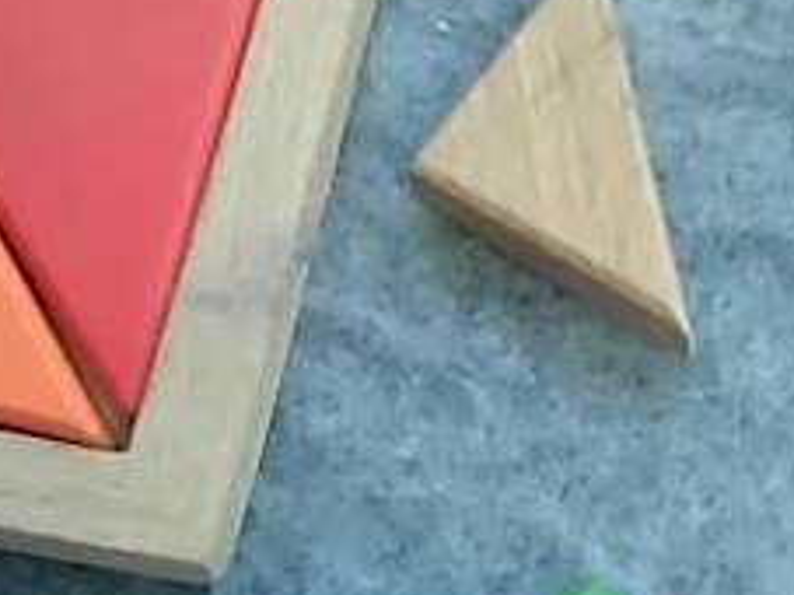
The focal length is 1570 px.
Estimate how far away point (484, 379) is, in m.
0.163
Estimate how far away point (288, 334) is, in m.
0.158
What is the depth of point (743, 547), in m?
0.159
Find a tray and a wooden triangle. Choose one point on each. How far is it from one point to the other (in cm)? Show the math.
Tray: pixel (281, 295), depth ≈ 15.7 cm
Wooden triangle: pixel (561, 162), depth ≈ 16.1 cm
Offset in the image plane ≈ 3.1 cm
Depth offset = 16.1 - 15.7 = 0.4 cm
Distance = sqrt(offset in the image plane^2 + depth offset^2) = sqrt(3.1^2 + 0.4^2) = 3.1 cm
